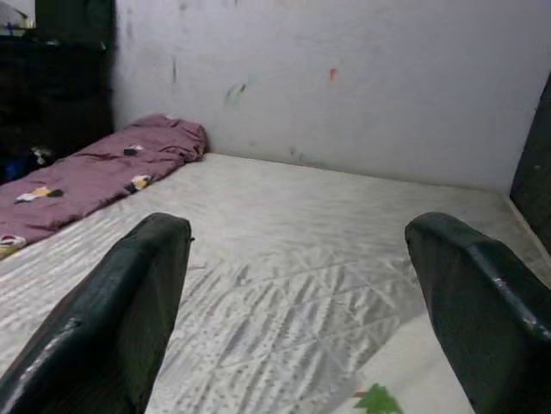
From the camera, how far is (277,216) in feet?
3.519

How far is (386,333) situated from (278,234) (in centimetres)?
40.7

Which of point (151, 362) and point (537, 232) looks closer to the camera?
point (151, 362)

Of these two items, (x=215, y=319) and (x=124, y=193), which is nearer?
(x=215, y=319)

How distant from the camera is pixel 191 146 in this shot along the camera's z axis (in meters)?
1.508

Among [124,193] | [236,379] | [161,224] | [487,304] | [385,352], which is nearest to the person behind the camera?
[487,304]

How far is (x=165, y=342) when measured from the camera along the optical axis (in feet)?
0.274

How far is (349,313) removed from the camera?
702 millimetres

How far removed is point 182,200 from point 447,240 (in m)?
1.125

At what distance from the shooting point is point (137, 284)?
0.065 m

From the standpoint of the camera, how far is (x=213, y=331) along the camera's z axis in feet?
2.120

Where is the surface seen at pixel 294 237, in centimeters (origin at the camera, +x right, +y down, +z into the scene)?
(4.7, 9.3, 95.8)

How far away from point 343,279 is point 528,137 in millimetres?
866

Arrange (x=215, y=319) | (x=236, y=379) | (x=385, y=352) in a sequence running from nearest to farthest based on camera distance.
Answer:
(x=385, y=352)
(x=236, y=379)
(x=215, y=319)

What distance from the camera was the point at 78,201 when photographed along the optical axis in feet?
3.572

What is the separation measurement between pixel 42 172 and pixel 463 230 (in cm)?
151.6

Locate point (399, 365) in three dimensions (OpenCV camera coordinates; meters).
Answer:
(0.145, 0.190, 0.412)

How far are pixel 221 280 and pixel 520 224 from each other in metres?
0.903

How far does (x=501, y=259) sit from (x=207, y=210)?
1.052m

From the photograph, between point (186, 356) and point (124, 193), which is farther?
point (124, 193)

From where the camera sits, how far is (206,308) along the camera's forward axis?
700 mm

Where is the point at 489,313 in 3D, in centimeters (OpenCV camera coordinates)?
(4.1, 2.1, 6.7)

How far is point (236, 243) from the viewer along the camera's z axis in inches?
36.27
